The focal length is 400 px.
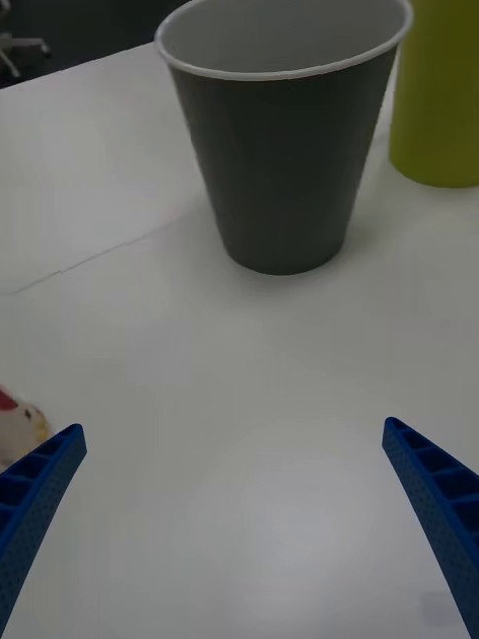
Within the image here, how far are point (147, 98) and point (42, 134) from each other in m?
0.20

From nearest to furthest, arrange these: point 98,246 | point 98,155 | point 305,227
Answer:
point 305,227, point 98,246, point 98,155

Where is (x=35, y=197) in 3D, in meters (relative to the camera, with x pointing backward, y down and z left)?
(-0.595, -0.184, 0.308)

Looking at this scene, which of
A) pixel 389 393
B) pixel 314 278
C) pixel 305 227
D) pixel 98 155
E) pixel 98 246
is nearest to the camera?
pixel 389 393

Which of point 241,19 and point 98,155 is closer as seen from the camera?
point 241,19

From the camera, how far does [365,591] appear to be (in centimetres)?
28.2

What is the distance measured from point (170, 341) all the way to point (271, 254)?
14.4 cm

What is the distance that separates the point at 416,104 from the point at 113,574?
57.6cm

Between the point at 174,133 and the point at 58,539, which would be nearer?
the point at 58,539

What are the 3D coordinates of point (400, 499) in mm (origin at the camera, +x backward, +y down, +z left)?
(-314, 143, -127)

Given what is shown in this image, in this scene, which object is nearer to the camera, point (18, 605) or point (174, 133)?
point (18, 605)

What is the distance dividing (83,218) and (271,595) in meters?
0.50

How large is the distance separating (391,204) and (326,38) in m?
0.21

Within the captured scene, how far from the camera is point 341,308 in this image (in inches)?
16.87

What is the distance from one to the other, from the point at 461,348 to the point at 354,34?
0.33 meters

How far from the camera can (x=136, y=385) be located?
39.6cm

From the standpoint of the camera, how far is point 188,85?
0.996ft

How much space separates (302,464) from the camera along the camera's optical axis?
33.8cm

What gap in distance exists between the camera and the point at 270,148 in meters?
0.32

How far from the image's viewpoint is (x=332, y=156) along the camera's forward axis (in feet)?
1.10

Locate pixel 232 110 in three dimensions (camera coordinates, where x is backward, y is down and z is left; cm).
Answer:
(-29.9, -15.8, 0.5)

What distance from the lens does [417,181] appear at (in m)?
0.54

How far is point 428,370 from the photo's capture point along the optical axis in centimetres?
37.5
